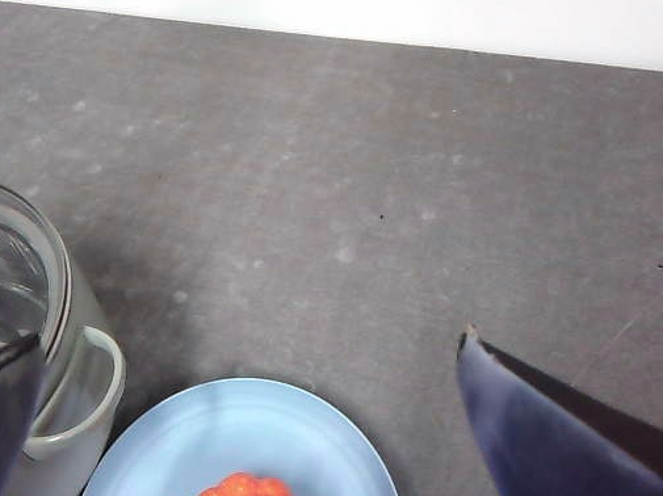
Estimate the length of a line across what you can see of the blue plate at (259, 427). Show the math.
Physical size ≈ 18.1 cm
Edges: (99, 464), (384, 464)
Size in the image = 384 - 99 = 285 px
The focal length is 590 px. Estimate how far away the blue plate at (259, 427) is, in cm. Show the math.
Distance from the camera = focal length * physical size / size in the image = 590 * 18.1 / 285 = 37.5 cm
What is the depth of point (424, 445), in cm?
39.9
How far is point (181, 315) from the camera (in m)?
0.480
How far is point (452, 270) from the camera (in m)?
0.490
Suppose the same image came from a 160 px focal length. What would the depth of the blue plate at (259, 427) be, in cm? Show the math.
Distance from the camera = focal length * physical size / size in the image = 160 * 18.1 / 285 = 10.2 cm
